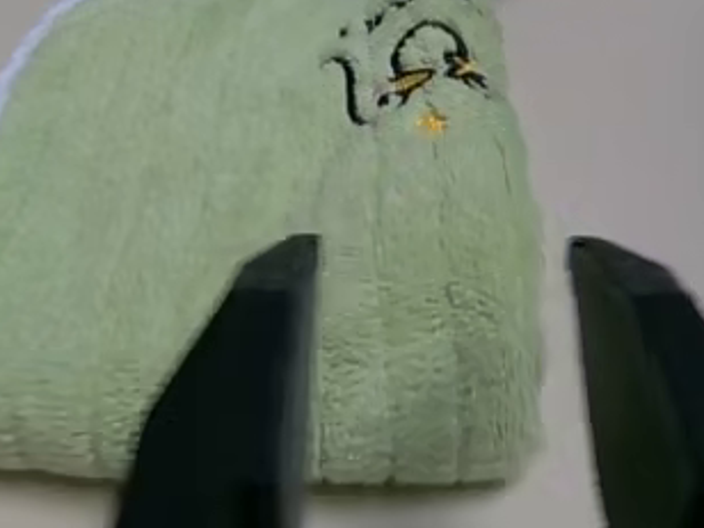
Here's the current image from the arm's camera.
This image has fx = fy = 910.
Between the spot at (x=520, y=58) and the spot at (x=472, y=510), the more distant from the lens is the spot at (x=520, y=58).
In this image, the spot at (x=222, y=42) is behind the spot at (x=483, y=184) by roughly 0.05 m.
The spot at (x=549, y=136) is at a depth of 0.26 m.
